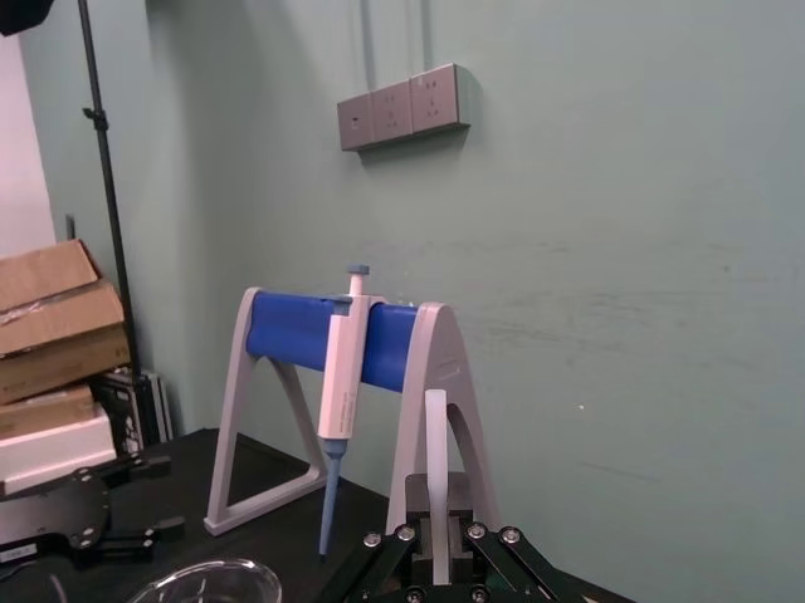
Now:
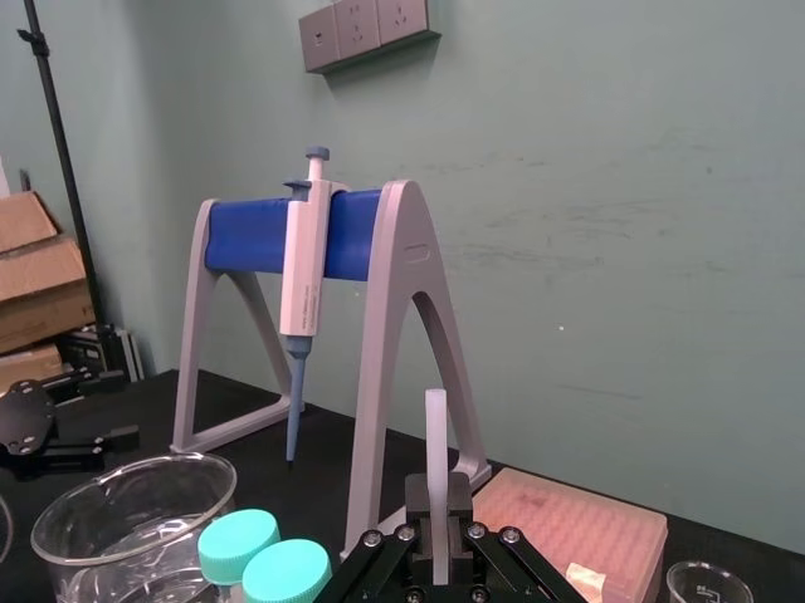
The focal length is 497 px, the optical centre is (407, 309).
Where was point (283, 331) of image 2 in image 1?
[322, 433]
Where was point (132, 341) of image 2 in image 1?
[161, 384]
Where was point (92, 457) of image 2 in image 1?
[143, 549]
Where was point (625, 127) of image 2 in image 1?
[645, 222]
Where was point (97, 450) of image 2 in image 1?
[148, 543]
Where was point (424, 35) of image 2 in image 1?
[454, 126]
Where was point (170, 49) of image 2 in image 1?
[215, 119]
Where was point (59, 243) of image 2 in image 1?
[99, 288]
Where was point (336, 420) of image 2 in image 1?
[367, 496]
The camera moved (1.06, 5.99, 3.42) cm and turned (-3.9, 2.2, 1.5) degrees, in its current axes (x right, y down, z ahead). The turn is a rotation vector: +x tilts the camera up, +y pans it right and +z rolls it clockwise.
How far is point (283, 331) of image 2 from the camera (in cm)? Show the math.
In image 1: (322, 433)
Lens distortion: small
With the camera's turn undone = (322, 433) rotated by (3.9, -2.2, -1.5) degrees = (306, 401)
Parallax in y = 401 - 331 = 70 px
Pixels from centre = 401 - 309 = 92 px
Depth = (focal length × move down - pixels from centre × move ahead) / parallax = (497 × 5.99 - 92 × 3.42) / 70 = (2977.03 - 314.64) / 70 = 2662.39 / 70 = 38.0 cm
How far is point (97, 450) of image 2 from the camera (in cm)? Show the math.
In image 1: (148, 543)
Lens distortion: small
With the camera's turn undone = (148, 543) rotated by (3.9, -2.2, -1.5) degrees = (137, 514)
Parallax in y = 514 - 450 = 64 px
Pixels from centre = 514 - 309 = 205 px
Depth = (focal length × move down - pixels from centre × move ahead) / parallax = (497 × 5.99 - 205 × 3.42) / 64 = (2977.03 - 701.1) / 64 = 2275.93 / 64 = 35.6 cm
